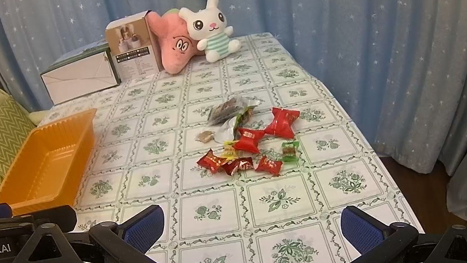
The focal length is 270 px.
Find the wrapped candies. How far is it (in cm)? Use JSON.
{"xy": [249, 146], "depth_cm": 43.7}
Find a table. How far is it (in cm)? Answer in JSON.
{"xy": [278, 200], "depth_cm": 37.3}
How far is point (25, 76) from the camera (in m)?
1.126
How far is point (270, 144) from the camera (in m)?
0.466
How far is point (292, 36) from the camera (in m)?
0.989
